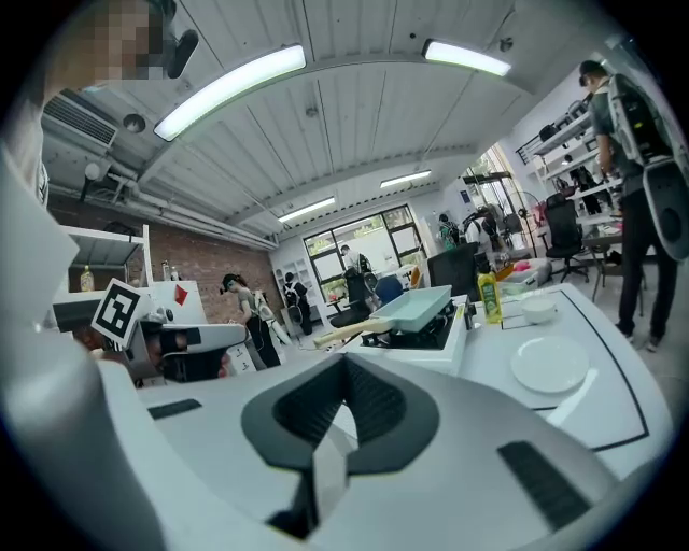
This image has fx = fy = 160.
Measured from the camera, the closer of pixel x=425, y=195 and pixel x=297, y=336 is pixel x=297, y=336.
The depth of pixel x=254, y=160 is 6 feet.
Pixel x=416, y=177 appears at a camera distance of 10 feet.
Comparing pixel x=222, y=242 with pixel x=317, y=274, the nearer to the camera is pixel x=222, y=242.
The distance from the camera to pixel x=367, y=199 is 14 feet.
